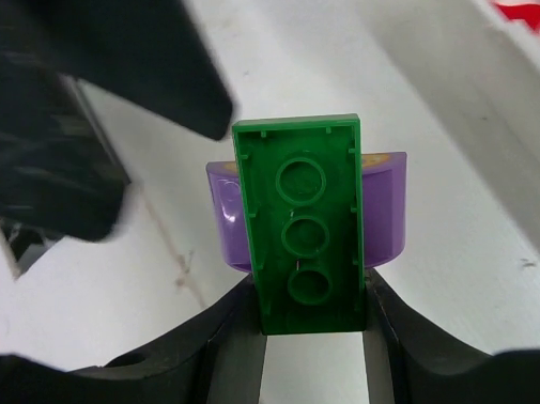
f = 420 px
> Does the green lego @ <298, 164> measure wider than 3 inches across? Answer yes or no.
no
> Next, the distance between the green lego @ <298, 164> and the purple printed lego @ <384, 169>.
around 1.1 inches
